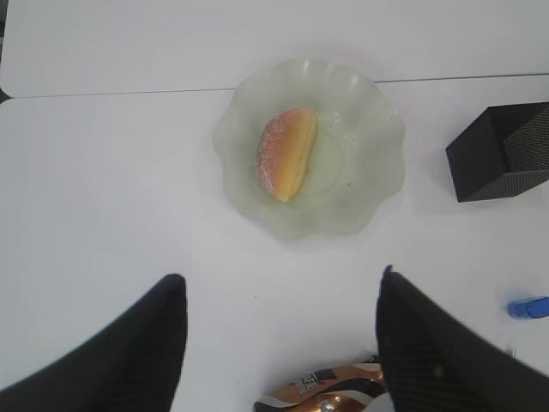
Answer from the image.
Camera distance of pixel (544, 136), in meters? No need to be exact. Just the number. Answer: 0.45
Camera distance of pixel (497, 371), in meters? No need to be exact. Just the number. Answer: 0.07
Camera distance of pixel (173, 53), in meters? No need to be exact. Just the number. Answer: 0.57
Camera distance of pixel (421, 267), in meters? No need to be exact. Just the number. Answer: 0.49
